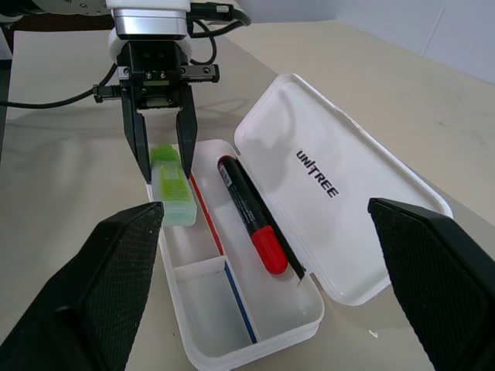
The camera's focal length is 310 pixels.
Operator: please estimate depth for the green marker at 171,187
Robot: 21.7 cm
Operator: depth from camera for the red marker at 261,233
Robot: 22.4 cm
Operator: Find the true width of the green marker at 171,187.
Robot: 2.6 cm
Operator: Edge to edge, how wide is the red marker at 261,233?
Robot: 1.7 cm
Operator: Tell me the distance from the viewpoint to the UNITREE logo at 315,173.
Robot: 22.5 cm
